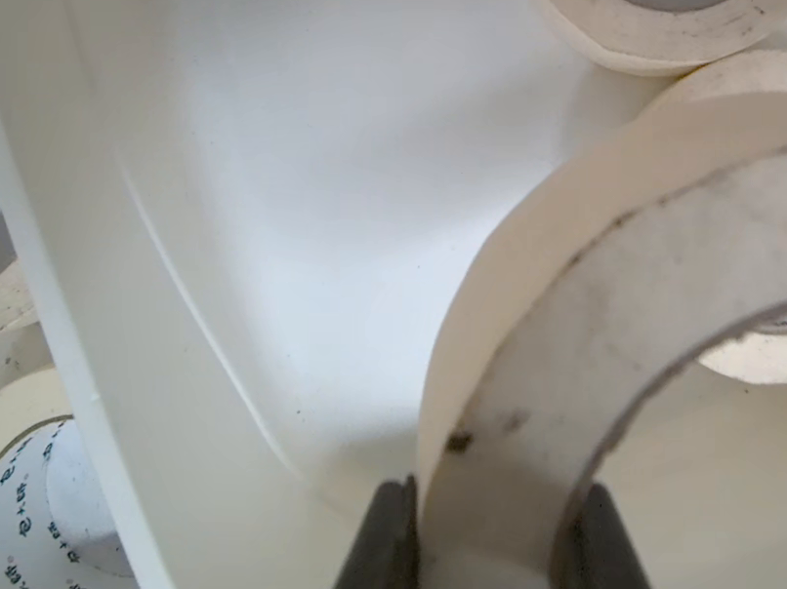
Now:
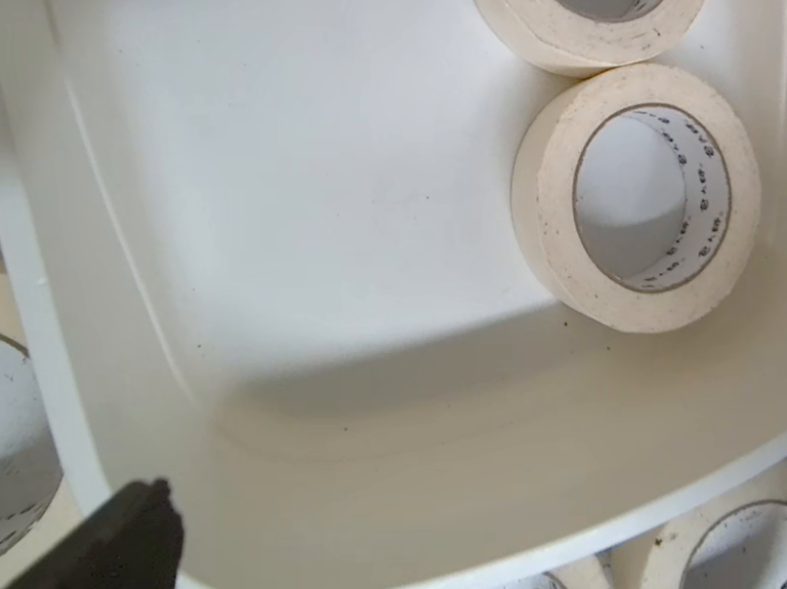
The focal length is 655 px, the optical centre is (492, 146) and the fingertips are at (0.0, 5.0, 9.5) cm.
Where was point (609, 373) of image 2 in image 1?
[745, 420]
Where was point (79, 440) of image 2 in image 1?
[144, 551]
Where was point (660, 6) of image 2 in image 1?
out of view
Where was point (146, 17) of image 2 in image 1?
[211, 95]
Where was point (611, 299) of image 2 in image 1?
[735, 348]
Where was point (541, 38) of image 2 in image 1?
[608, 46]
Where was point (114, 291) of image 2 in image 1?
[192, 380]
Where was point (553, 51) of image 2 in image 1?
[625, 58]
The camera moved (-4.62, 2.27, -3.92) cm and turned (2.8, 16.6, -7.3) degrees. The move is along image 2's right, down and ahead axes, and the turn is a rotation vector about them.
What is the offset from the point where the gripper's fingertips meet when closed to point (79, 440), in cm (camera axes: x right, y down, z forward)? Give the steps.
In image 1: (144, 551)
Lens distortion: small
Without the rotation = (144, 551) rotated by (-2.8, -16.6, 7.3) degrees = (-248, 635)
Shift in x = -248 - 79 = -327 px
Pixels from centre = -248 - 492 = -740 px
Depth = (focal length * move right - pixels from centre * move ahead) / shift = (655 * (-4.62) - (-740) * (-3.92)) / (-327) = (-3026.1 - 2900.8) / (-327) = -5926.9 / (-327) = 18.1 cm
Right of the camera ≈ -11.4 cm
Down from the camera ≈ 7.6 cm
From the fingertips = (right, down, depth) - fingertips = (-11.4, 7.6, 18.1) - (0.0, 5.0, 9.5) = (-11.4, 2.6, 8.6) cm
Between the fingers? no
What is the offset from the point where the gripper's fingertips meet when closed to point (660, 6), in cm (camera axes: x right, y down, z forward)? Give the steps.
In image 1: out of view, so can't triangulate
Depth by eye ≈ 30.2 cm
Right of the camera ≈ 7.8 cm
Down from the camera ≈ -6.1 cm
From the fingertips = (right, down, depth) - fingertips = (7.8, -6.1, 30.2) - (0.0, 5.0, 9.5) = (7.8, -11.1, 20.7) cm
Between the fingers? no
